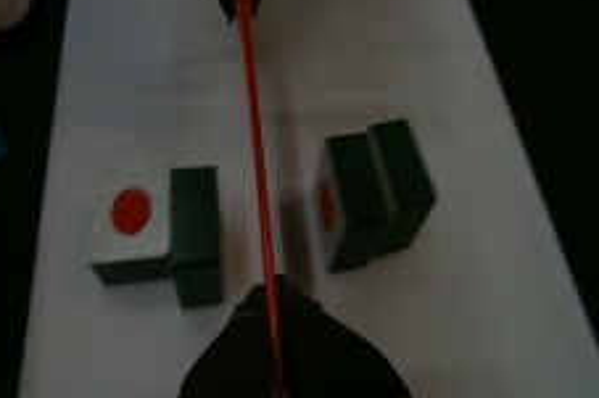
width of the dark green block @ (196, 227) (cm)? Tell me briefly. In reality, the dark green block @ (196, 227) is 1.6 centimeters wide.
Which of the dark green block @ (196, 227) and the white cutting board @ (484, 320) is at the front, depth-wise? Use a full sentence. Of the dark green block @ (196, 227) and the white cutting board @ (484, 320), the camera is closer to the dark green block.
